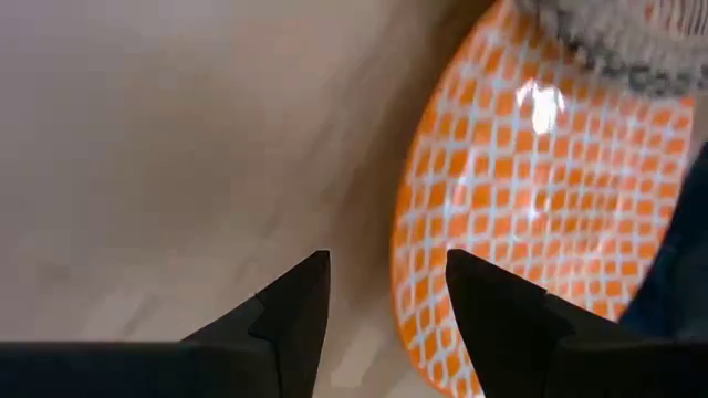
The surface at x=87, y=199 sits 9 centimeters from the camera.
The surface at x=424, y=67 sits 14 centimeters from the camera.
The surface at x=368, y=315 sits 16 centimeters from the camera.
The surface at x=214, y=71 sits 10 centimeters from the camera.
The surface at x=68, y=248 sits 10 centimeters from the camera.
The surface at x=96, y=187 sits 9 centimeters from the camera.
